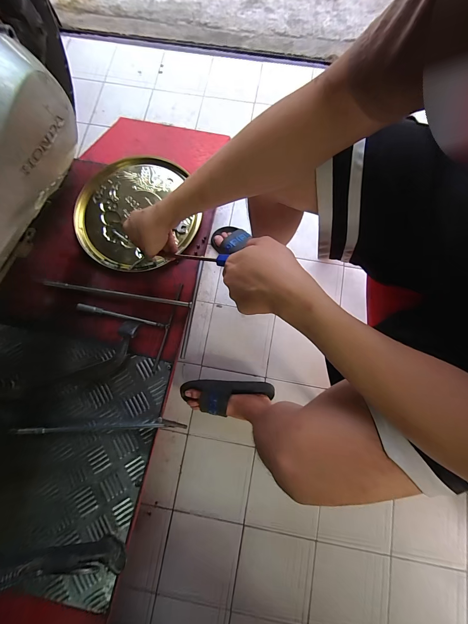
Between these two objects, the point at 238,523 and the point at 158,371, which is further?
the point at 238,523

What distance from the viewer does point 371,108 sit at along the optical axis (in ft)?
0.83

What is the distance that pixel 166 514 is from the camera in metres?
0.74

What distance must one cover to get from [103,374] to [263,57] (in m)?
1.32

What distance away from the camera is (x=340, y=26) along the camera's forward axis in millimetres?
1146

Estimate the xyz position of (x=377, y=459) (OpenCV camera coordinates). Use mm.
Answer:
(138, 141, 256)

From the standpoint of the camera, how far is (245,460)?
78.1 centimetres

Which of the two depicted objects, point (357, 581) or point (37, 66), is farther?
point (357, 581)

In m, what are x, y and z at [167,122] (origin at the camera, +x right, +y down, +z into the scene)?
(-0.250, -0.718, 1.011)

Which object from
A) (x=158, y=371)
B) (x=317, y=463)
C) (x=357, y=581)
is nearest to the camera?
(x=317, y=463)

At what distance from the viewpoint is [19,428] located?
474mm

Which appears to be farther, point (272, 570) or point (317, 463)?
point (272, 570)

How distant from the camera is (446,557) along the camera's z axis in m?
0.71

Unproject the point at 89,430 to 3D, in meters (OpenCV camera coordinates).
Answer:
(-0.257, 0.211, 0.475)

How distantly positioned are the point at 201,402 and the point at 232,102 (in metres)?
1.08

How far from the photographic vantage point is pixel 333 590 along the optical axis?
27.82 inches

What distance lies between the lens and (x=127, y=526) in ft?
1.48

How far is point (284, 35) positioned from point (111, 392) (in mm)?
1557

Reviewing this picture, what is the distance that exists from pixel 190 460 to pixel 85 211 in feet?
2.30

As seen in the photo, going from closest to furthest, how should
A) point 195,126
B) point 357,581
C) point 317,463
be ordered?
point 317,463 → point 357,581 → point 195,126

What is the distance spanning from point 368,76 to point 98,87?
1.22 m

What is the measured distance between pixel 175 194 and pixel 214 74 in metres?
1.01

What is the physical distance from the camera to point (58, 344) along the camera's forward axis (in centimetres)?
51.2
